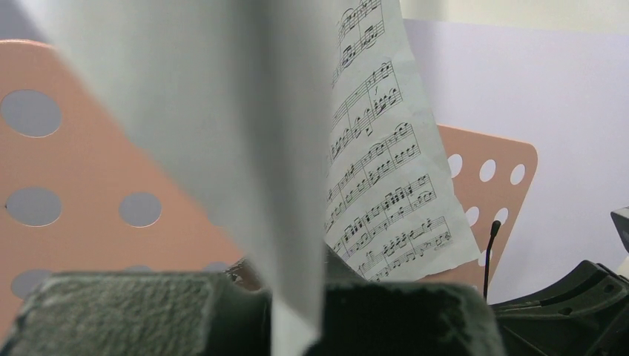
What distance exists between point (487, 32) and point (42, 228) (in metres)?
0.72

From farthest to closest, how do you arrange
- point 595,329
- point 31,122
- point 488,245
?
point 488,245 → point 595,329 → point 31,122

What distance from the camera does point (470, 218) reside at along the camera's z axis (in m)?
0.28

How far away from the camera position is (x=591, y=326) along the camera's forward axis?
23.4cm

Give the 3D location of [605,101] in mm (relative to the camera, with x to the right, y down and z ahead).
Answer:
(464, -124, 503)

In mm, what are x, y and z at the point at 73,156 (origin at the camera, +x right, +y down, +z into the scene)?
(-120, -12, 158)

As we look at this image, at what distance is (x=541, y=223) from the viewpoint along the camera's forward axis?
56.3 cm

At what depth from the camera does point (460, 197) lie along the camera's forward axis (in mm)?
269

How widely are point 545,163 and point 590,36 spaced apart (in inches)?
8.33

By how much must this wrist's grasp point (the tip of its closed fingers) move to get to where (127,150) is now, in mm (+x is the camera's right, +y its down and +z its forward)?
(-91, -33, 17)

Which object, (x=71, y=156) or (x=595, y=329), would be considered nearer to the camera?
(x=71, y=156)

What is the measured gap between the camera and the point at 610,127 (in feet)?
1.64

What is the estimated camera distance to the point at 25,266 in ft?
0.55

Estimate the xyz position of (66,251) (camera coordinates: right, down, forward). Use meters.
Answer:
(-0.134, 0.039, 0.172)

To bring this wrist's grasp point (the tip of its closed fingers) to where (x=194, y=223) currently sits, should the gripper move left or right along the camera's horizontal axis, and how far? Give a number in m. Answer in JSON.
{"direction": "left", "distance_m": 0.066}

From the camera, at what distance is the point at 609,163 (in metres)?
0.50

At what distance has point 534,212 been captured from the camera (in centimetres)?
56.9

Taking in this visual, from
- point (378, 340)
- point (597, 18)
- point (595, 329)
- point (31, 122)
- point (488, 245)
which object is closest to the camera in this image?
point (378, 340)

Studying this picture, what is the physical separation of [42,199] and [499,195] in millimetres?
328

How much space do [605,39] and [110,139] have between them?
2.261 feet

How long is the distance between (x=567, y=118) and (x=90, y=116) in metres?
0.66

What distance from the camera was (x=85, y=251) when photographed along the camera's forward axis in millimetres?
177

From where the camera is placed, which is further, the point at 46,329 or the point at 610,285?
the point at 610,285

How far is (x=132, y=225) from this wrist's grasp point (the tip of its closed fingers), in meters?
0.10

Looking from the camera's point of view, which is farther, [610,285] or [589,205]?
[589,205]

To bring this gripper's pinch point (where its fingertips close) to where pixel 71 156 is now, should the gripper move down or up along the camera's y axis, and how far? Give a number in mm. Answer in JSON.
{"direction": "up", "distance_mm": 29}

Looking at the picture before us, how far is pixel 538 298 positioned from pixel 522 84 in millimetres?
452
